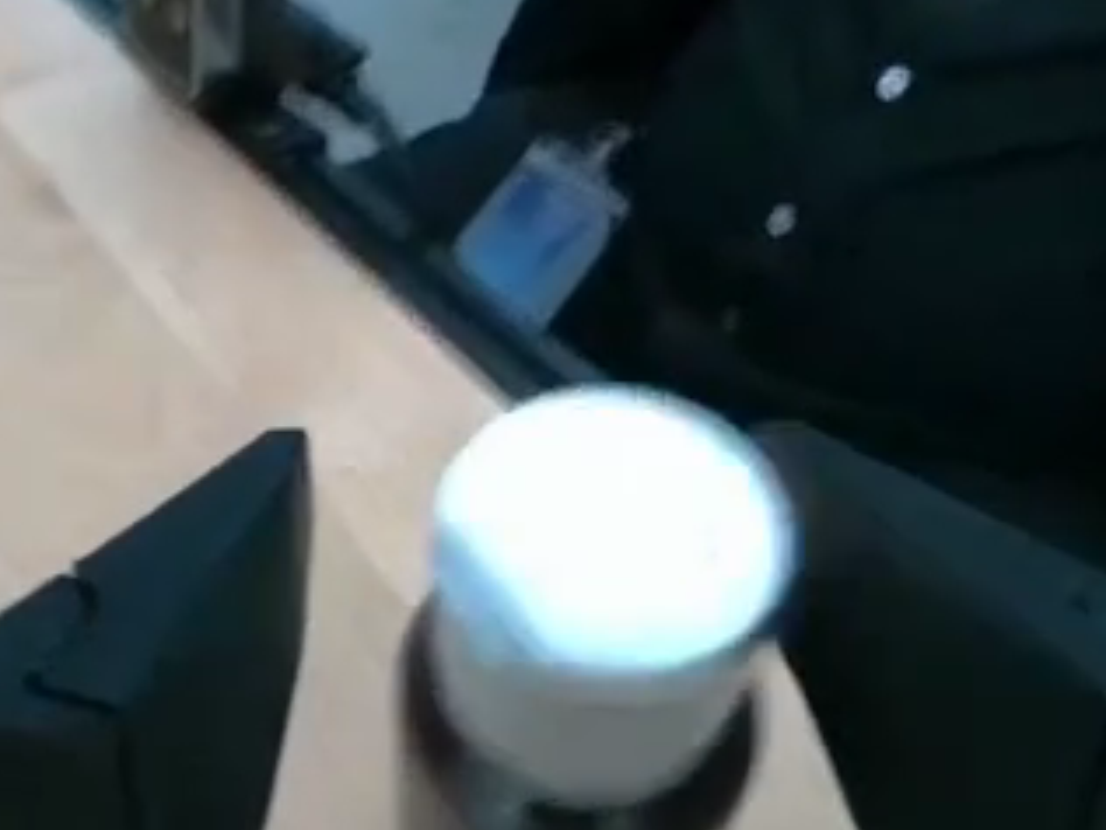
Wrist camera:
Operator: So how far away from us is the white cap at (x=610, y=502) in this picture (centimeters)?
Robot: 9 cm
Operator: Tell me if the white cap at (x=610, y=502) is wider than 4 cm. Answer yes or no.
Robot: no
